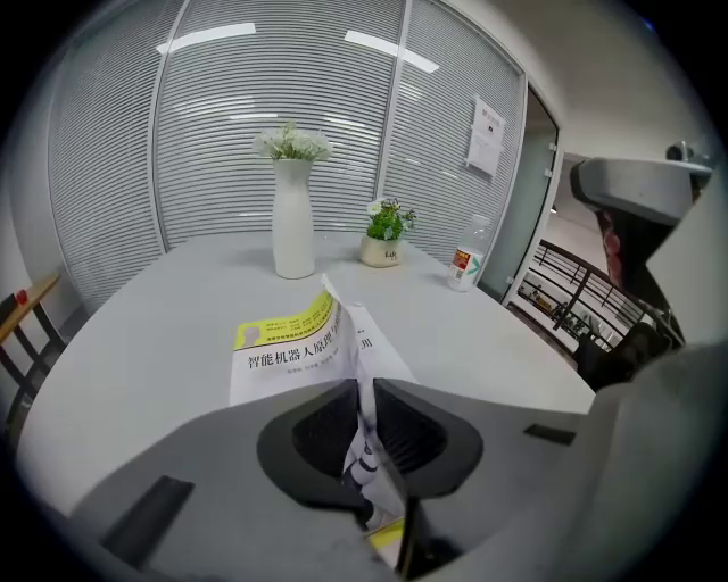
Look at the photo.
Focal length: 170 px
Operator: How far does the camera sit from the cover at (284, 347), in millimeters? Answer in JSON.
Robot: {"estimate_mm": 193}
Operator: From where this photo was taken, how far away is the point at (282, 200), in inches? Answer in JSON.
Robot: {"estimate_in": 11.4}
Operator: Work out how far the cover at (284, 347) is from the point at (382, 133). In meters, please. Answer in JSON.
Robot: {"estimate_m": 0.964}
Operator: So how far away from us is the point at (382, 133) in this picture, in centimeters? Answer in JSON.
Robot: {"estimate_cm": 64.8}
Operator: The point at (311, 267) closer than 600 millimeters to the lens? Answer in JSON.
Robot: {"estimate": true}
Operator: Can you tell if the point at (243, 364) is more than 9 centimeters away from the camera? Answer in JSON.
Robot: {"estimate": true}
